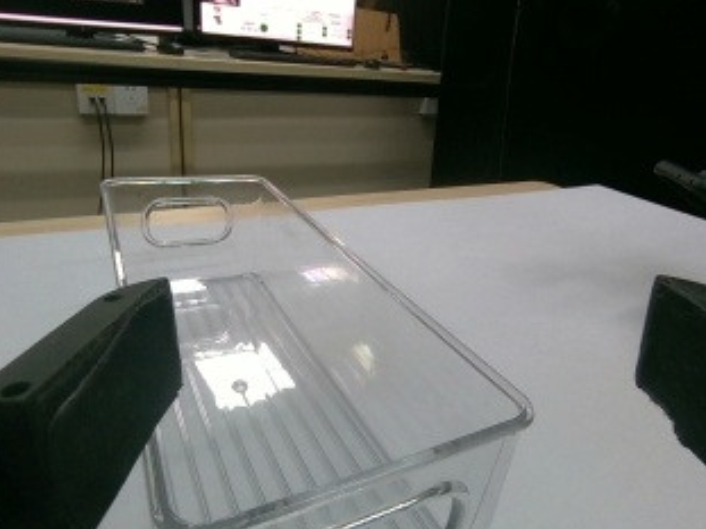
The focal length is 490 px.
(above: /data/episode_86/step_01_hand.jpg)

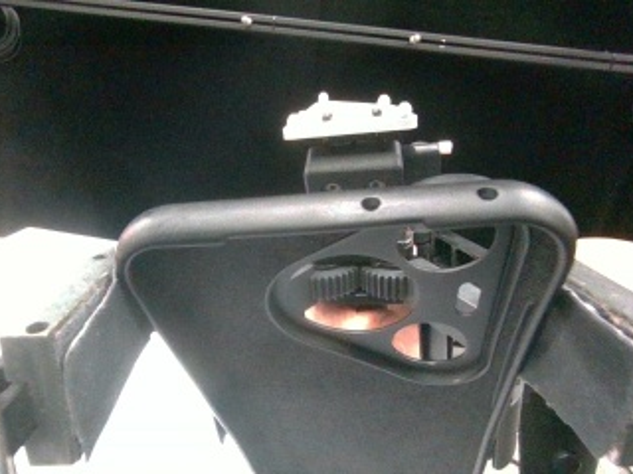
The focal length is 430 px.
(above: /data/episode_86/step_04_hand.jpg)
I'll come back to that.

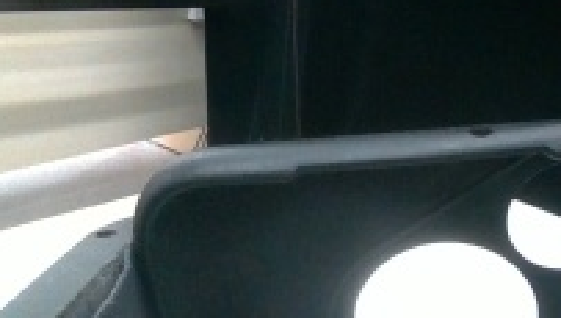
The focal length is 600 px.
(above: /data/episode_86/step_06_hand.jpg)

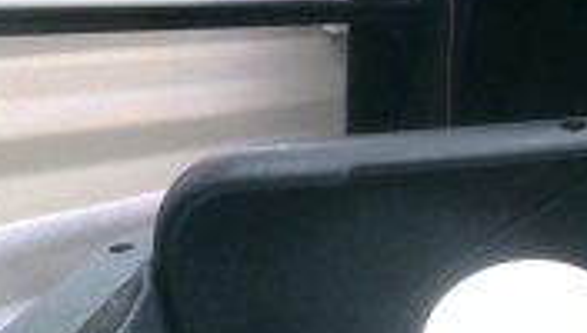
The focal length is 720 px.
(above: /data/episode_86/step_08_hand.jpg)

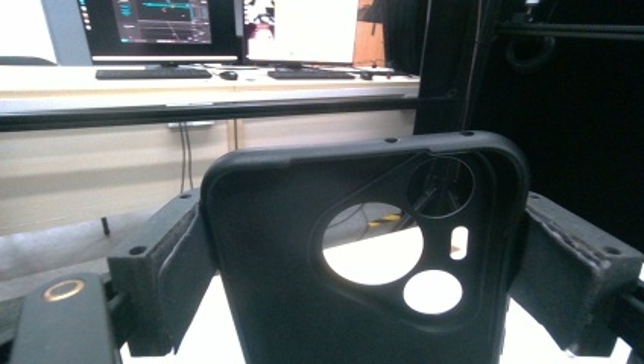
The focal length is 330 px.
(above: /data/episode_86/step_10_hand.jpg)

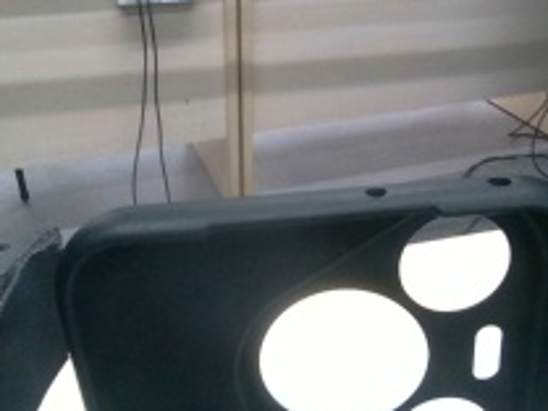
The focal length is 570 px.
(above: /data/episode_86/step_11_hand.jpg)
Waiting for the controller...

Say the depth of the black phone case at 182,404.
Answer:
roughly 0.09 m
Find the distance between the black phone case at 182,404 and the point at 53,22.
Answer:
roughly 1.20 m
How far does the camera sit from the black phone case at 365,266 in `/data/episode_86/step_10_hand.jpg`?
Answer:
roughly 0.49 m
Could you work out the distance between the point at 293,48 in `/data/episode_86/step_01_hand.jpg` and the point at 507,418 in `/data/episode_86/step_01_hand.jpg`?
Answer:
roughly 1.94 m
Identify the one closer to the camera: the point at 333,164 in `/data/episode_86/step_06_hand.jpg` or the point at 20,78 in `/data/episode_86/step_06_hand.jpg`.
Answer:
the point at 333,164 in `/data/episode_86/step_06_hand.jpg`
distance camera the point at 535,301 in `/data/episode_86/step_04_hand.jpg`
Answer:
roughly 0.08 m
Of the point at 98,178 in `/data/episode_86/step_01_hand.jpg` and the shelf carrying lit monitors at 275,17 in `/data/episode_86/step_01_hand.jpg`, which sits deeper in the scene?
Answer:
the shelf carrying lit monitors at 275,17 in `/data/episode_86/step_01_hand.jpg`
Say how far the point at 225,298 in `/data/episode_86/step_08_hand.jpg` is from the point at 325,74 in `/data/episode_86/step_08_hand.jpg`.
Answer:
roughly 1.92 m
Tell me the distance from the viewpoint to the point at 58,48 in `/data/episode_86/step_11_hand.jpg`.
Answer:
roughly 1.17 m
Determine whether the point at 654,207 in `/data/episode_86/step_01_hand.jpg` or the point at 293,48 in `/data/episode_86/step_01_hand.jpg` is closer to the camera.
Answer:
the point at 654,207 in `/data/episode_86/step_01_hand.jpg`
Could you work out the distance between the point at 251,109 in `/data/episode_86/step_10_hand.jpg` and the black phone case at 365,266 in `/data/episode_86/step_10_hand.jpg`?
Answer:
roughly 0.68 m
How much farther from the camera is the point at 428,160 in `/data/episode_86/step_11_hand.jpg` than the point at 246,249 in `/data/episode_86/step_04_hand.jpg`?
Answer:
1.79 m
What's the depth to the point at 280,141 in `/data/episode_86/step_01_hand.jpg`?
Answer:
roughly 1.67 m
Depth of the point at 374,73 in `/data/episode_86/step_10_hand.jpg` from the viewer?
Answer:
roughly 1.94 m
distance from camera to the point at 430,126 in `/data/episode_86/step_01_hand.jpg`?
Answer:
roughly 2.02 m
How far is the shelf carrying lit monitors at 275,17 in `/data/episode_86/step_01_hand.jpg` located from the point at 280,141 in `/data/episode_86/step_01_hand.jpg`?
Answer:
roughly 0.49 m
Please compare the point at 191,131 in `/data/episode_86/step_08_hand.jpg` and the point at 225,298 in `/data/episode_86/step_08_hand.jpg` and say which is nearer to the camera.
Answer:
the point at 225,298 in `/data/episode_86/step_08_hand.jpg`
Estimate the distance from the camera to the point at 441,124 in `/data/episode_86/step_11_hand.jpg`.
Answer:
roughly 2.09 m
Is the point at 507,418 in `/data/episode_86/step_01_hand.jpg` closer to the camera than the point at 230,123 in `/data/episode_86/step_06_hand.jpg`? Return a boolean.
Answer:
true
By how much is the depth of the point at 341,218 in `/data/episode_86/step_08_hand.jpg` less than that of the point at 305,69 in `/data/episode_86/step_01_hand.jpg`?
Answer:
1.16 m
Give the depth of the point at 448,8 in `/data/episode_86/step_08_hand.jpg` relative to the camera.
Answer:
roughly 1.51 m
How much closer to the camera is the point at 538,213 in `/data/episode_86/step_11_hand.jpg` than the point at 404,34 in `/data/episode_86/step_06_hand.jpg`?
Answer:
1.46 m
